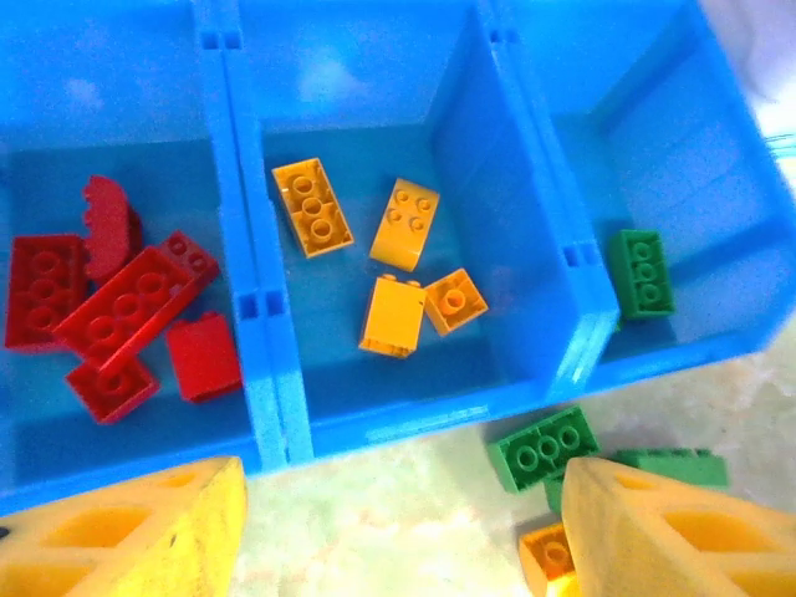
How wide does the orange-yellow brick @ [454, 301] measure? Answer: 36 millimeters
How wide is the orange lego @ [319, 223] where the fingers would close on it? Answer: 32 millimeters
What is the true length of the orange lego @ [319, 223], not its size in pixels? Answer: 61 millimeters
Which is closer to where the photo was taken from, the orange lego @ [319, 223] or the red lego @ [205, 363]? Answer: The red lego
